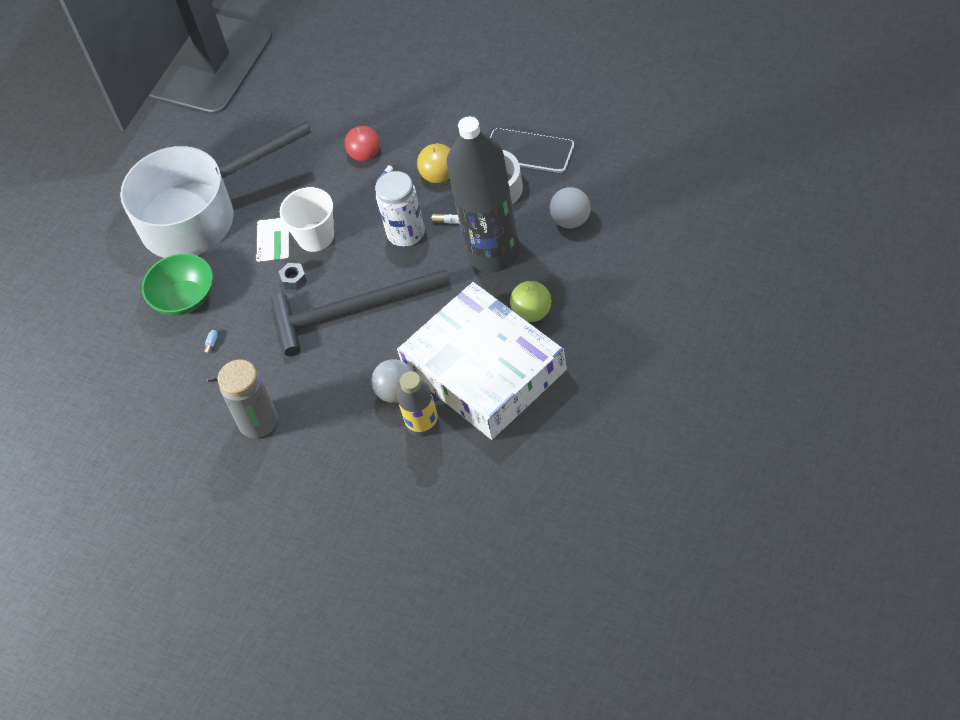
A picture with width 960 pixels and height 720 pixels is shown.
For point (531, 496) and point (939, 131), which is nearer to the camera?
point (531, 496)

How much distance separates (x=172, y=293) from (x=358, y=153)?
0.394 metres

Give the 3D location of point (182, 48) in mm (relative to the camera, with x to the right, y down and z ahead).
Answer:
(-549, -575, 2949)

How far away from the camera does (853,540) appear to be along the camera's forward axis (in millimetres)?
2257

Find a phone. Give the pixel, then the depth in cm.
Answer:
[535,149], 271.3 cm

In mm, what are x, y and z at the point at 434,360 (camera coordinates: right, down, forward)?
(-70, 1, 2441)

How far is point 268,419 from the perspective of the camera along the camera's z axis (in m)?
2.447

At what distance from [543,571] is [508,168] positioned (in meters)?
0.742

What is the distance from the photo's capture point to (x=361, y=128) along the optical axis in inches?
107.35

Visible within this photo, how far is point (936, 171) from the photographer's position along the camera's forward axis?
2.592 m

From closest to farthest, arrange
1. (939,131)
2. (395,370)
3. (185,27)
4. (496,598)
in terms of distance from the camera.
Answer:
(496,598), (395,370), (939,131), (185,27)

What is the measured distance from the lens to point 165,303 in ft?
8.645

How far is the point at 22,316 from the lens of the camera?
266.4cm

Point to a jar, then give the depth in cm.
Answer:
(247, 398), 237.7 cm

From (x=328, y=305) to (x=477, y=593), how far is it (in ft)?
1.839

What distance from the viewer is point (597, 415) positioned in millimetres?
2421

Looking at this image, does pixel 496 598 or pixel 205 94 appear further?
pixel 205 94

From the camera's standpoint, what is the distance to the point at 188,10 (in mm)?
2774

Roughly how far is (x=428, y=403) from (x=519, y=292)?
0.247 meters
